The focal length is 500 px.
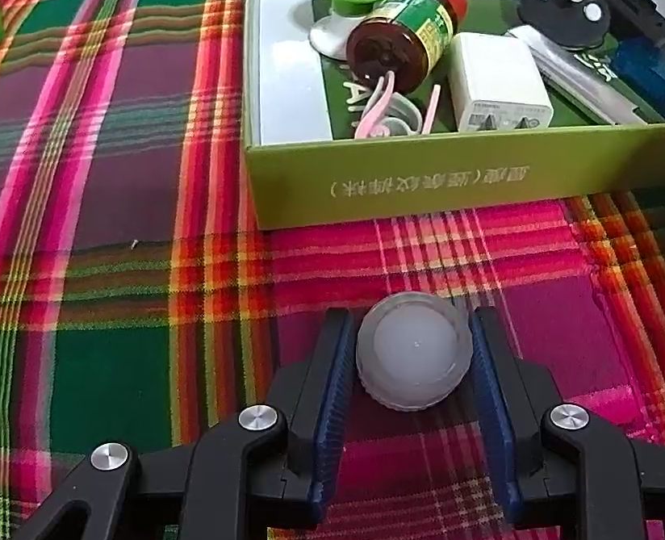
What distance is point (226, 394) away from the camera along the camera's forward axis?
12.4cm

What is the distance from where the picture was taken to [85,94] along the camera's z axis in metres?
0.18

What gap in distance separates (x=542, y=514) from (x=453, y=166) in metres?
0.09

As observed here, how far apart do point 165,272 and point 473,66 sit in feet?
0.40

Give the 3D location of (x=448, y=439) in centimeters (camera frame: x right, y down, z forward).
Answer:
(2.8, 4.3, 11.8)

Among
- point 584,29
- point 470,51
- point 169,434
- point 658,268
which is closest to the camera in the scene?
point 169,434

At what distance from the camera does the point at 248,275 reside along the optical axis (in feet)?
0.46

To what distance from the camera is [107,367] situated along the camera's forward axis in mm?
127

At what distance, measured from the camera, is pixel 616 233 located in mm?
148

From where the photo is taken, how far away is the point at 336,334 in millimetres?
111

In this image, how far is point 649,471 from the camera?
6.6 cm

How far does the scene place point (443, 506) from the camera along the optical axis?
11.0 cm

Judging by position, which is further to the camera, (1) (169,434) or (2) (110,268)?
(2) (110,268)

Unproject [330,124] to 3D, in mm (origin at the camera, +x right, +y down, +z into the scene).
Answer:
(-1, -50, 168)

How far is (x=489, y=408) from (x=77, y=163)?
15.6 cm

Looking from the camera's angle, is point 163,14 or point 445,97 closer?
point 445,97
